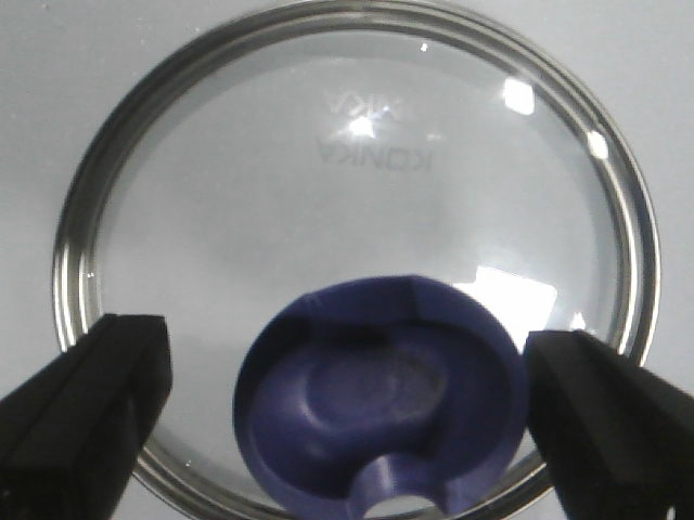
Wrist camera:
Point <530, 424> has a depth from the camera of 10.4 cm.
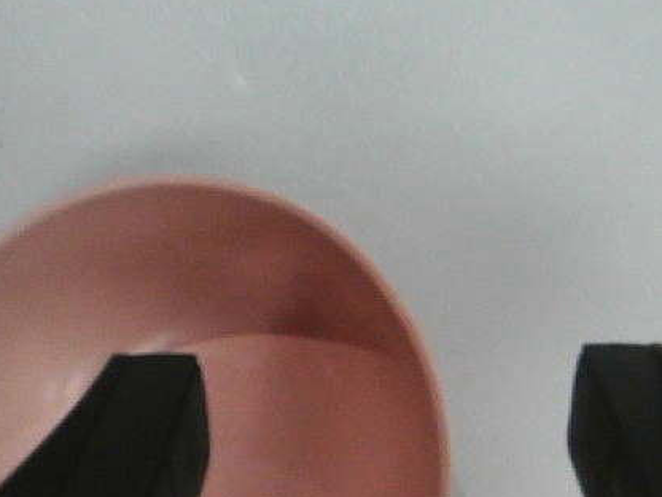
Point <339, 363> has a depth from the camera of 22.6 cm.
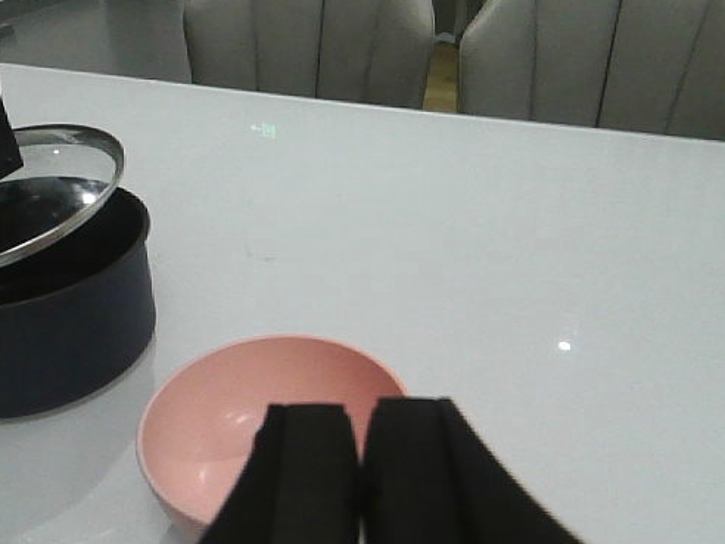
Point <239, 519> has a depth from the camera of 7.8 cm.
